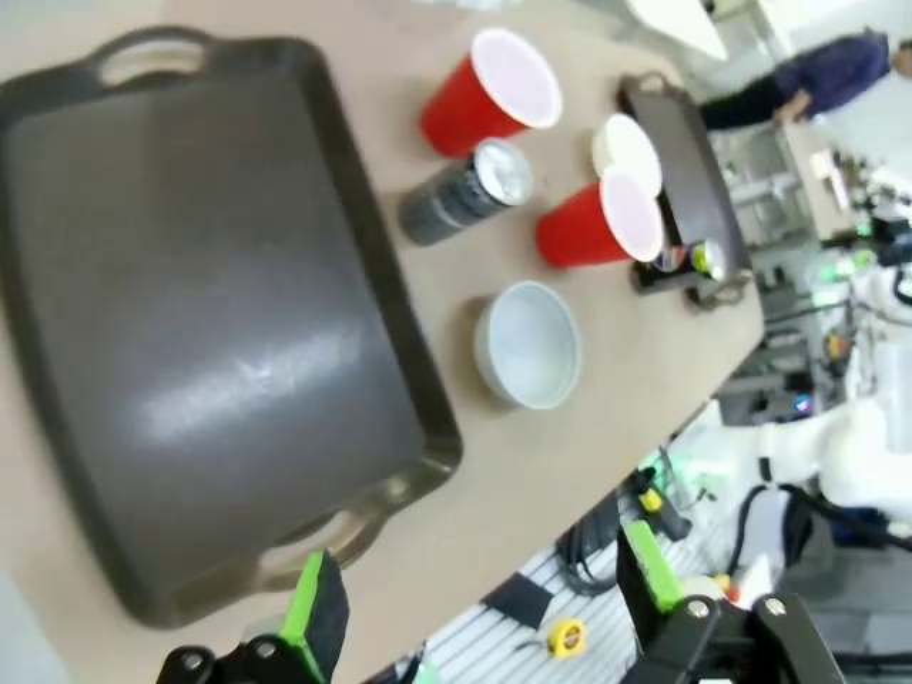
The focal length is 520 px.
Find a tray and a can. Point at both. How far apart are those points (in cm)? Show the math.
Tray: pixel (232, 378), depth ≈ 33.3 cm
Can: pixel (482, 184), depth ≈ 34.8 cm
Offset in the image plane ≈ 21.8 cm
Depth offset = 34.8 − 33.3 = 1.5 cm
Straight-line distance = √(offset in the image plane² + depth offset²) = √(21.8² + 1.5²) = 21.9 cm
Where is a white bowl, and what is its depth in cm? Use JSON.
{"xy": [527, 335], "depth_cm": 49.8}
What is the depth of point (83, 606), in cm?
24.7
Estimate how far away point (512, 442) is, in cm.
48.4
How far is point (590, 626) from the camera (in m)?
0.74
